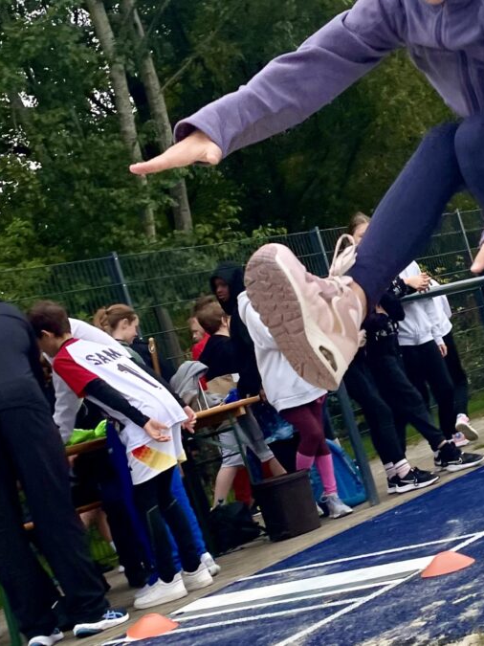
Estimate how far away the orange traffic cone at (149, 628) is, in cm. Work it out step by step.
Edges: (126, 634), (177, 623)
Actual span ≈ 25.1 cm
Apparent span = √((177 - 126)² + (634 - 623)²) = 52 px
Focal length ≈ 1240 px
Depth = focal length × actual span / apparent span = 1240 × 25.1 / 52 = 598.5 cm
